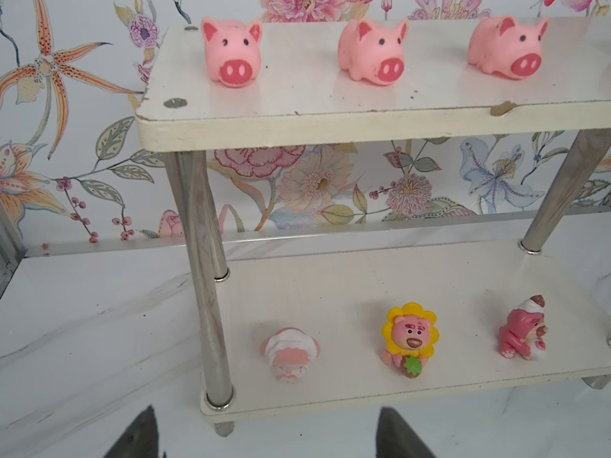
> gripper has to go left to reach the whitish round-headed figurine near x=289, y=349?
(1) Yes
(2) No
(2) No
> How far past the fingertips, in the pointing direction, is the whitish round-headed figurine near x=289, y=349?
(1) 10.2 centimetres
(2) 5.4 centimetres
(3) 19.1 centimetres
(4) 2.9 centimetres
(3) 19.1 centimetres
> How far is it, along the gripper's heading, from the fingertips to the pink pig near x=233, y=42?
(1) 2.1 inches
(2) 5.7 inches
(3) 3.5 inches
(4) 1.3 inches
(2) 5.7 inches
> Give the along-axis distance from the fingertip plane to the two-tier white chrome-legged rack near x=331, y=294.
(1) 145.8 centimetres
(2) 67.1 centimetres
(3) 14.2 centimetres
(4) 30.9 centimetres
(4) 30.9 centimetres
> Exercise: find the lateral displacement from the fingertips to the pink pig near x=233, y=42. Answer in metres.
left by 0.019 metres
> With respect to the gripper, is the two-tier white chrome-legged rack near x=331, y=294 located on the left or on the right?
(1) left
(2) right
(2) right
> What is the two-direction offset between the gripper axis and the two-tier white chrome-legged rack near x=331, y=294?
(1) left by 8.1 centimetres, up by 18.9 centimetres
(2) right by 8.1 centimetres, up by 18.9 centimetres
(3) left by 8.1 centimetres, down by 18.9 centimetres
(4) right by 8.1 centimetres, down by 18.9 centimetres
(4) right by 8.1 centimetres, down by 18.9 centimetres
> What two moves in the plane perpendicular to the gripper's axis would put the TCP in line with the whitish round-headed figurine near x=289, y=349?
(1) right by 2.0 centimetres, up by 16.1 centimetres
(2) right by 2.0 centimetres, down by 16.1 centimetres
(2) right by 2.0 centimetres, down by 16.1 centimetres
